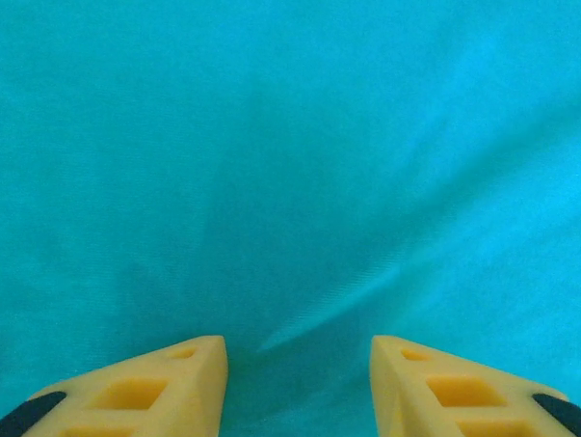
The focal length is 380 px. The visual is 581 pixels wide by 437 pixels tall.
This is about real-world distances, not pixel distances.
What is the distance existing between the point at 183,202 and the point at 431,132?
0.07m

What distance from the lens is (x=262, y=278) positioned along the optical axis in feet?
0.32

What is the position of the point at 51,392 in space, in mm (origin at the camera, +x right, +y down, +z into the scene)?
(-41, 30, 65)

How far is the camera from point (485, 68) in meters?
0.11

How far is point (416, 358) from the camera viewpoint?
0.257ft

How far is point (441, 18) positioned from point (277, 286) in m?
0.09

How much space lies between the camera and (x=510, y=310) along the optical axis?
106mm

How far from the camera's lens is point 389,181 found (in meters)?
0.10

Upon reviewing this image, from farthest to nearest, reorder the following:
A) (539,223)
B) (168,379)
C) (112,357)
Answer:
(539,223), (112,357), (168,379)

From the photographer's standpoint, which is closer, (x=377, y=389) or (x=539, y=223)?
(x=377, y=389)

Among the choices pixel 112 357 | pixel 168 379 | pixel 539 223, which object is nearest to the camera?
pixel 168 379

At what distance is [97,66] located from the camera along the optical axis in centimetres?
9.1

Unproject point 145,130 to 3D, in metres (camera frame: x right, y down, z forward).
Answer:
(-0.036, -0.022, 0.093)

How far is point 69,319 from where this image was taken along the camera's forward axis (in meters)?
0.09

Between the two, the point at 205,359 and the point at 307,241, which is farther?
the point at 307,241

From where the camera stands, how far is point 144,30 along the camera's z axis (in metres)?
0.09

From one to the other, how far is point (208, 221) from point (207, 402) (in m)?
0.04

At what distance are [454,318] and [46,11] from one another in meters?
0.13

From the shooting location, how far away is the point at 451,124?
0.353ft

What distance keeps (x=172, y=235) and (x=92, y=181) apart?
23mm

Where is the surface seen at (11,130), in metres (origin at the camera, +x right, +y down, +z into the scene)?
(-0.066, -0.021, 0.088)

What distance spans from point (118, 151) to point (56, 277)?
33mm

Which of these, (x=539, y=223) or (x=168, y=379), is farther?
(x=539, y=223)
